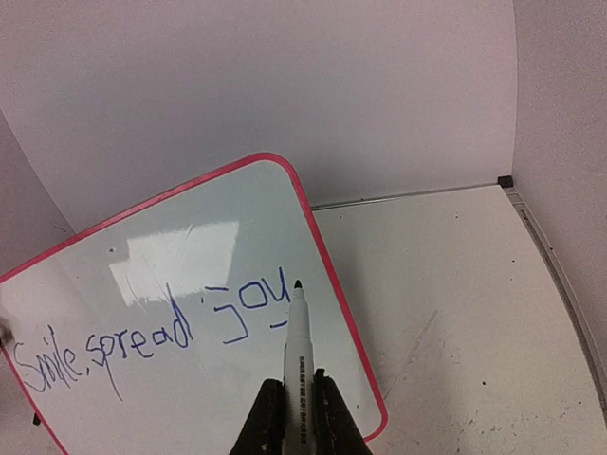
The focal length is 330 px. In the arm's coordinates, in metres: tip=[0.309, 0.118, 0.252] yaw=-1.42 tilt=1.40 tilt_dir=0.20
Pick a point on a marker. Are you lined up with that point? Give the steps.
Marker: pixel (298, 365)
Where the gripper would land if lowered straight down: (303, 392)
Offset right in the picture: about 0.000 m
Offset up in the picture: about 0.007 m
Picture right, in the arm's axes = (cos(yaw), sin(yaw)) = (cos(-1.42), sin(-1.42)) = (0.150, -0.989)
Picture up, in the arm's axes = (-sin(yaw), cos(yaw)) = (0.989, 0.150)
Move = offset right * picture right + offset up * picture up = 0.000 * (0.150, -0.989) + 0.007 * (0.989, 0.150) = (0.007, 0.001) m
New position = tip + move = (0.309, 0.118) + (0.007, 0.001) = (0.316, 0.119) m
Distance to move = sqrt(0.007^2 + 0.001^2) = 0.007 m
Lined up (within 0.02 m)? 0.007 < 0.02, so yes
